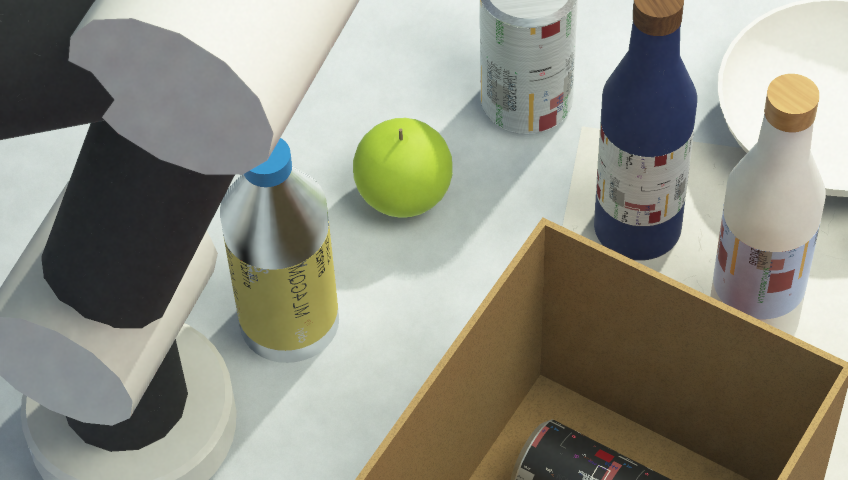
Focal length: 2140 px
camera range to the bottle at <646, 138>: 133 cm
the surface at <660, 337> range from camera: 127 cm
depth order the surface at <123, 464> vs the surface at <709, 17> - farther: The surface at <709, 17>
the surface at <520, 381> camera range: 135 cm
